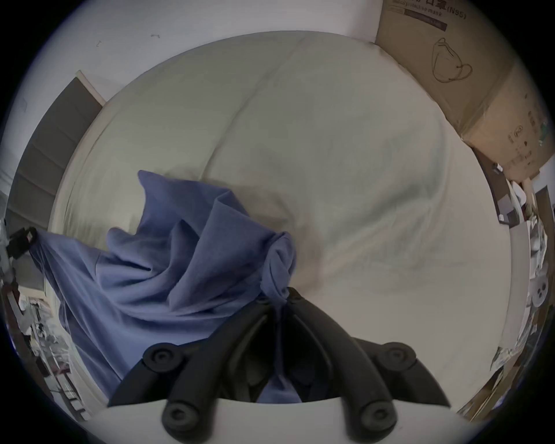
What distance separates the shirt at x=210, y=255 from the camera (millimeters)? Tell me briefly. Answer 'missing' if you can't see it. 112 mm.
